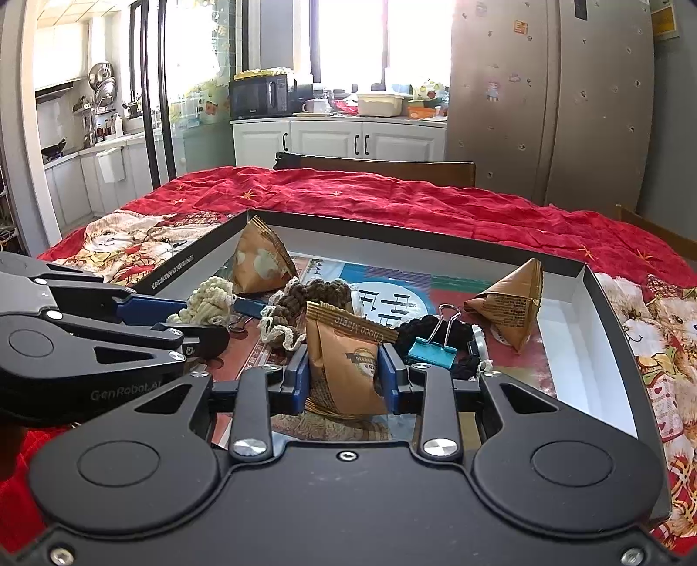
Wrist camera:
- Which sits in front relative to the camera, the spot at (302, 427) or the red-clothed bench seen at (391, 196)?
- The spot at (302, 427) is closer.
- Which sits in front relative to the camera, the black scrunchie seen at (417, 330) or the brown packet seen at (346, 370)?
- The brown packet is closer.
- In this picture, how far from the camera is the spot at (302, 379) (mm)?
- Roughly 102 millimetres from the viewpoint.
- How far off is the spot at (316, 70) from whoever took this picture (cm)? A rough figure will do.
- 197 centimetres or so.
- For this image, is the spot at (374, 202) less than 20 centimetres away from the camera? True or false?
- False.
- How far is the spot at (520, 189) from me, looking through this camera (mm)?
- Depth: 1151 millimetres.
